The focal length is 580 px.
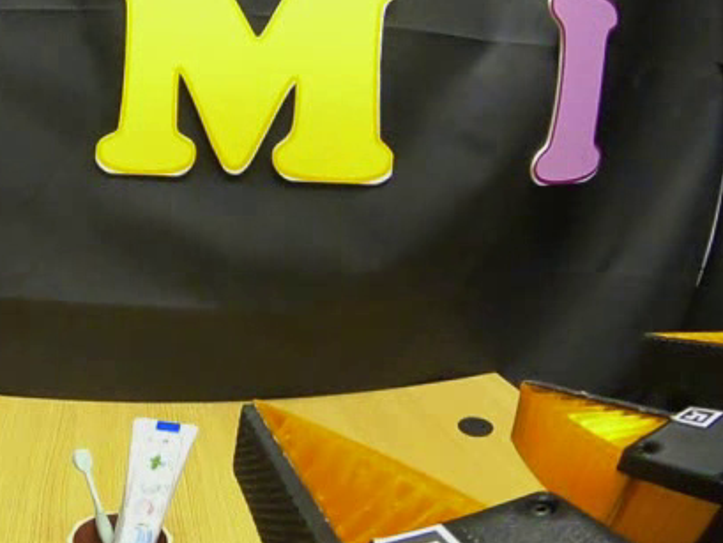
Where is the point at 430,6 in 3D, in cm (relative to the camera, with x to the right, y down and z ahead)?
(10.9, -34.1, 61.3)

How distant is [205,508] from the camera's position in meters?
0.484

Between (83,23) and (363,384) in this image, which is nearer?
(83,23)

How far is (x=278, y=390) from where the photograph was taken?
68.9 centimetres

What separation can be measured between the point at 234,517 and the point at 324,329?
0.276 m

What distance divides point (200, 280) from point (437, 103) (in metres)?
0.361

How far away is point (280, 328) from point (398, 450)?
0.716 feet

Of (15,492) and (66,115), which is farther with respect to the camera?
(66,115)

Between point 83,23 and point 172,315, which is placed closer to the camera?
point 83,23

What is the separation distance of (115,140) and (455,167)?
40.7 cm

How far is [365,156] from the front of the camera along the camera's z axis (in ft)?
2.077

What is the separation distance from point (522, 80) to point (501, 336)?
1.282ft

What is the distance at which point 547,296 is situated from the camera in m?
0.832

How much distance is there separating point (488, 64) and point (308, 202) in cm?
31.5

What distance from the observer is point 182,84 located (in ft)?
1.735

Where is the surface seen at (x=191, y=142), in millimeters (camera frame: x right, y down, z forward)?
(-171, -151, 547)

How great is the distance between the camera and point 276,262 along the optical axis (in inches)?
24.50

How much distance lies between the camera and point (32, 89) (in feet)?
1.524

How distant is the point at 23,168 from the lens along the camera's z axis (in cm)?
48.2

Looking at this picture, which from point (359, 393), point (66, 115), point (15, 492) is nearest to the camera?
point (15, 492)

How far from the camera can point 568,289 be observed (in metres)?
0.848

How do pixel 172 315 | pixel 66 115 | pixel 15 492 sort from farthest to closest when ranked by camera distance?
pixel 172 315
pixel 66 115
pixel 15 492

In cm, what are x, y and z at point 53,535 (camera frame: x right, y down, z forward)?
(-23.0, 27.2, 39.2)
